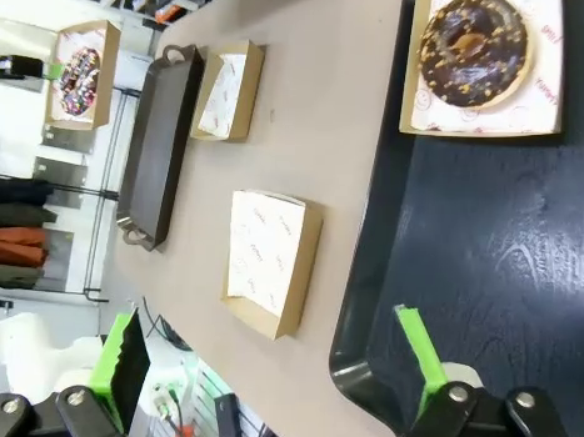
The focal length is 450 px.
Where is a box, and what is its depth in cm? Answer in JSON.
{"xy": [253, 54], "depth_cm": 60.3}
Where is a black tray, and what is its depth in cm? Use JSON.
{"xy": [518, 241], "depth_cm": 27.4}
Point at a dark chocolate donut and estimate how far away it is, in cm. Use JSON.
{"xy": [475, 41], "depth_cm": 28.7}
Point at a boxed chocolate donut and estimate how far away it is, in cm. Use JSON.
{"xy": [484, 69], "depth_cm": 28.1}
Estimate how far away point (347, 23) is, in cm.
47.7
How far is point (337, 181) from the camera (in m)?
0.451
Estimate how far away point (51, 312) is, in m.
3.733
